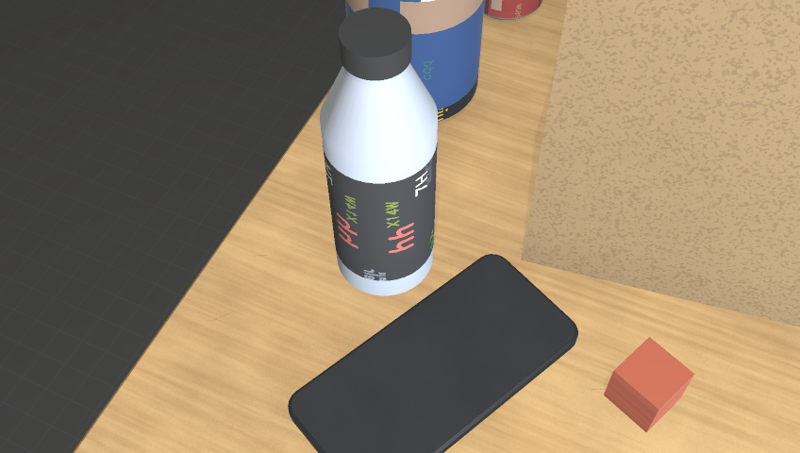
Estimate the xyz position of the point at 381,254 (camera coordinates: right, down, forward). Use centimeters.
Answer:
(-0.9, 1.4, 44.2)

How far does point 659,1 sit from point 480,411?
0.207m

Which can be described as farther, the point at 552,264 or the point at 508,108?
the point at 508,108

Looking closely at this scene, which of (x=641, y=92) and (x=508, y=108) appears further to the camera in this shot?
(x=508, y=108)

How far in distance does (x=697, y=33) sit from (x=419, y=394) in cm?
21.1

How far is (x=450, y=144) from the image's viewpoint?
1.763 ft

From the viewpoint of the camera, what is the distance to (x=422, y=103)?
383mm

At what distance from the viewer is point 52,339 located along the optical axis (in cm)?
127.3

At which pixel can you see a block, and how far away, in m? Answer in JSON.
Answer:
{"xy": [648, 384], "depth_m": 0.413}

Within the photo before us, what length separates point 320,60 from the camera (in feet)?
5.271

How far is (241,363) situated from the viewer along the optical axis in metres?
0.451

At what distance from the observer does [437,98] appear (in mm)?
524

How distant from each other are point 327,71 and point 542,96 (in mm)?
1073

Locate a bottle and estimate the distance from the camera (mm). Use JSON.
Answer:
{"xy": [380, 156], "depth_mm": 382}

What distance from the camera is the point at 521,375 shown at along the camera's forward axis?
0.437 m

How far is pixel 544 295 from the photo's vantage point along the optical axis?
46.4 cm

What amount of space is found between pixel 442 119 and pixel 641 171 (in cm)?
16.6

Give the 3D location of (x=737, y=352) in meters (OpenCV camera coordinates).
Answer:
(0.174, 0.065, 0.452)

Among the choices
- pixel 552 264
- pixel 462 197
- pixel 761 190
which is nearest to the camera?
pixel 761 190
